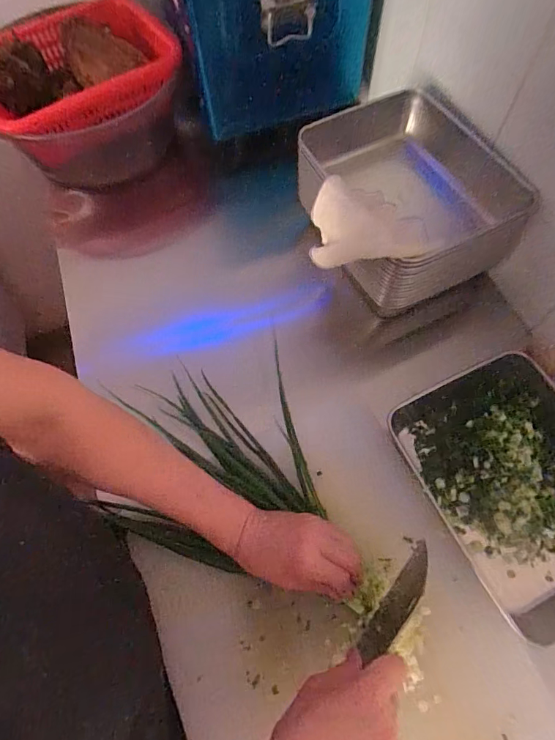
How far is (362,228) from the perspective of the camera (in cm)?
44.4

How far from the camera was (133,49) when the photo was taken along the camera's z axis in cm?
67.5

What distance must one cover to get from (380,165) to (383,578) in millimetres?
541

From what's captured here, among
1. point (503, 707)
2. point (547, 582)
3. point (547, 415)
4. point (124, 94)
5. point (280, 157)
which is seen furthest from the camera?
point (280, 157)

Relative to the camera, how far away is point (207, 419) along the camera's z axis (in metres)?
0.491

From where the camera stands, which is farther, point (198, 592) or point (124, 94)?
point (124, 94)

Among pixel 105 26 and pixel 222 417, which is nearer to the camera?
pixel 222 417

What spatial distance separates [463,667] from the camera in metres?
0.386

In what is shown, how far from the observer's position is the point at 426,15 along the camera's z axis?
571 mm

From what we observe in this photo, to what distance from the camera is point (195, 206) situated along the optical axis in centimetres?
87.0

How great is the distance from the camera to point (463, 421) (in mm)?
486

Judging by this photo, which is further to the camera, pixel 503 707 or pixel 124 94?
pixel 124 94

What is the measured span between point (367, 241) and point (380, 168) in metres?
0.231

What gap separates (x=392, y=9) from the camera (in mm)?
606

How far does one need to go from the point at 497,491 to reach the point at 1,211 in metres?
1.121

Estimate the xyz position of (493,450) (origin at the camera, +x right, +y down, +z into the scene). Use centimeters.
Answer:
(23.8, 8.9, 45.1)

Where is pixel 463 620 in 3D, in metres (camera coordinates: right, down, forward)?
(0.184, 0.247, 0.404)

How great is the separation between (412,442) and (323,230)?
28.6cm

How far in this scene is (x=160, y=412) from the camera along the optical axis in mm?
494

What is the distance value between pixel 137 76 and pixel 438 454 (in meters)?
0.686

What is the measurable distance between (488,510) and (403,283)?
0.270 m

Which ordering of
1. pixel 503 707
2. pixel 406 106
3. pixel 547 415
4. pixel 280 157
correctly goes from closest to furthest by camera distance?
pixel 503 707, pixel 547 415, pixel 406 106, pixel 280 157

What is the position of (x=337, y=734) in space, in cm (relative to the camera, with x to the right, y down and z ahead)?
(3.9, 23.8, 26.7)
